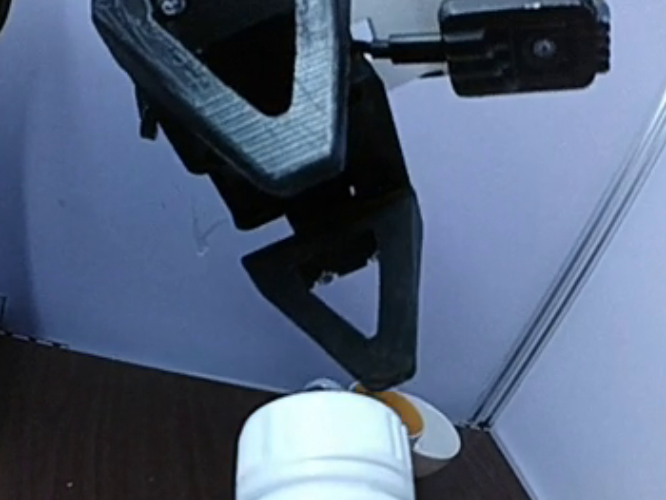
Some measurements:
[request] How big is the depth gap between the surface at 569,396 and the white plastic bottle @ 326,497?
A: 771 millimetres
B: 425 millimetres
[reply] A
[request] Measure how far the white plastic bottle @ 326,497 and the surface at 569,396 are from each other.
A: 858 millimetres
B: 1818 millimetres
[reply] A
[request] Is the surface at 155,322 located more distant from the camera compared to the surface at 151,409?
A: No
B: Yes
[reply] B
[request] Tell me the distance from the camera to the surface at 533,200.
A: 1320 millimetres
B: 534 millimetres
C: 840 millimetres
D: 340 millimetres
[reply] C
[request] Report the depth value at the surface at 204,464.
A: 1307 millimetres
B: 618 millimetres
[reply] B
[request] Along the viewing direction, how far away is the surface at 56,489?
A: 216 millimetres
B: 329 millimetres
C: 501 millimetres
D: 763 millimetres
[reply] C
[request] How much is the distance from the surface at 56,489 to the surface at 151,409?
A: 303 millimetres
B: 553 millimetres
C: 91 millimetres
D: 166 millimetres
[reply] D
